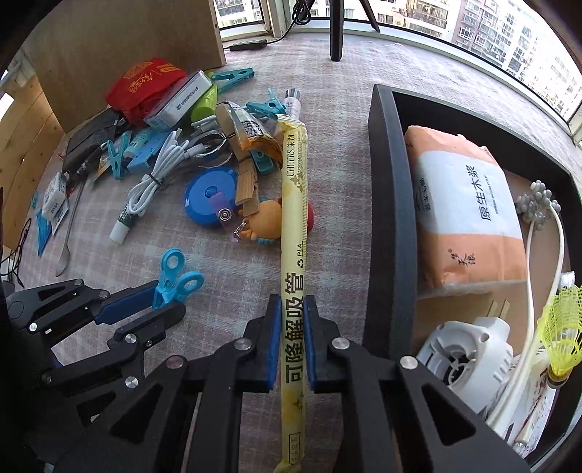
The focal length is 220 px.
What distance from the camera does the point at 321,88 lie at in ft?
0.674

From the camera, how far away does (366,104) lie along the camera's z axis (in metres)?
0.191

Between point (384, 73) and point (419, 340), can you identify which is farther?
point (384, 73)

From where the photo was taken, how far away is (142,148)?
190 mm

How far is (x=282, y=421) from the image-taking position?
0.324ft

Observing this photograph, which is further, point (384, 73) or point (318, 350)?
point (384, 73)

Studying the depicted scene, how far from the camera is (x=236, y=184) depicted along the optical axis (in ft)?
0.507

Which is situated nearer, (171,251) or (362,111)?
(171,251)

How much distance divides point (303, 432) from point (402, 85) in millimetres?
349

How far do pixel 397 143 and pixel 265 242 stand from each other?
10.4 centimetres

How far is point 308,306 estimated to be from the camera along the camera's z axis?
10.8 centimetres

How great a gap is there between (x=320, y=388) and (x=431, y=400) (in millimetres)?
40

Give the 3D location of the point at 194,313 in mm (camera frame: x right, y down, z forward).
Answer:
(-69, 50, 143)

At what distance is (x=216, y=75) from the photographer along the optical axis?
0.695 feet

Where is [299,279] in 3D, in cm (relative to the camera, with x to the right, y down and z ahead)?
(0.4, 1.9, 11.6)

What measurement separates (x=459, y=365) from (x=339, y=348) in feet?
0.235

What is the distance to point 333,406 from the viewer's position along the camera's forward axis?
0.373 feet

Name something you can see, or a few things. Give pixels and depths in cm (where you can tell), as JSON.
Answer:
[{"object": "tissue pack", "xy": [469, 204], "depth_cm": 9.4}, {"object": "black container", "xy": [382, 204], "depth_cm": 12.7}, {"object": "yellow shuttlecock", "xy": [562, 328]}, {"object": "long yellow straw pack", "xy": [295, 182], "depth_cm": 12.8}]
